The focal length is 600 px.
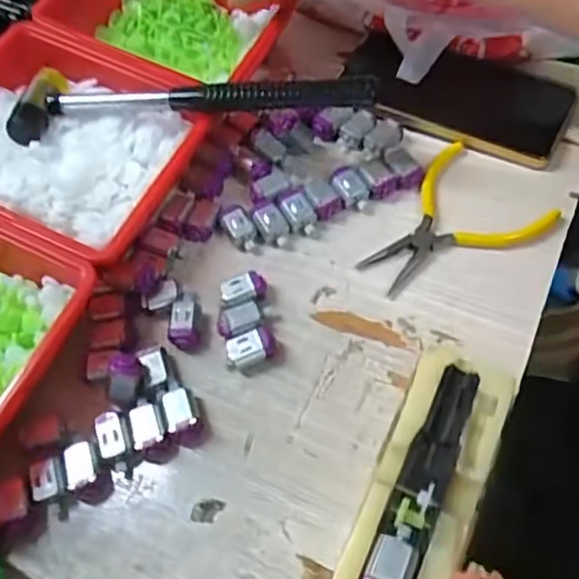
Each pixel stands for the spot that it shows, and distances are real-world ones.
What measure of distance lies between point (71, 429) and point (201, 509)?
8.9 cm

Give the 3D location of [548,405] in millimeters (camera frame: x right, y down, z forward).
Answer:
(192, 86, 453)

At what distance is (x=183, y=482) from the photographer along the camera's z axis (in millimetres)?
328

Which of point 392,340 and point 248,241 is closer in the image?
point 392,340

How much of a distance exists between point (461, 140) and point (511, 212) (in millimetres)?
64

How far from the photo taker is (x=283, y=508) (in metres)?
0.318

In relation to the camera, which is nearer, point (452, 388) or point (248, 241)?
point (452, 388)

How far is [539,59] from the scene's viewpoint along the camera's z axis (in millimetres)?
451

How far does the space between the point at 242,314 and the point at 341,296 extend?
64 mm

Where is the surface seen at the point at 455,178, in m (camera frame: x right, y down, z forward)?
(0.113, -0.075, 0.410)

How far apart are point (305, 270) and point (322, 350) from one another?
57 millimetres

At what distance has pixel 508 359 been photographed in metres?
0.340

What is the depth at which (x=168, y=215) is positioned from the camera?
1.335 feet

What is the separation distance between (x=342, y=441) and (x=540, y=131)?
1.057 feet

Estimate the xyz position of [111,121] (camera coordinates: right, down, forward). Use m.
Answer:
(-0.119, -0.112, 0.393)

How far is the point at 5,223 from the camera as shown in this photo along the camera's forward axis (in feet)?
1.154

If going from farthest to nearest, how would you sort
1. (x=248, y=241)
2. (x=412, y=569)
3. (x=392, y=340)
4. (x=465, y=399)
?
(x=248, y=241), (x=392, y=340), (x=465, y=399), (x=412, y=569)

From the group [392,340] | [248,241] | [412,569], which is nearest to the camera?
[412,569]

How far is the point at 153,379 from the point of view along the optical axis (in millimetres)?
344

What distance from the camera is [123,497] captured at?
1.072 ft

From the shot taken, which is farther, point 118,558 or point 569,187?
point 569,187

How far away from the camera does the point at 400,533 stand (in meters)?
0.281

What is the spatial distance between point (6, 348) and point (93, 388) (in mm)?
55
